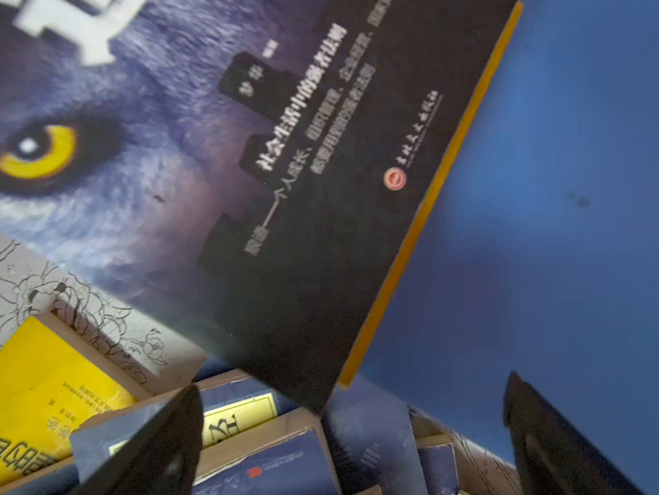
left shift needed to align gripper with the yellow-edged book at (48, 383)? -> yep
Determine if the end effector, advanced 20 centimetres along its pointing direction, would still be short of the yellow-edged book at (48, 383). -> nope
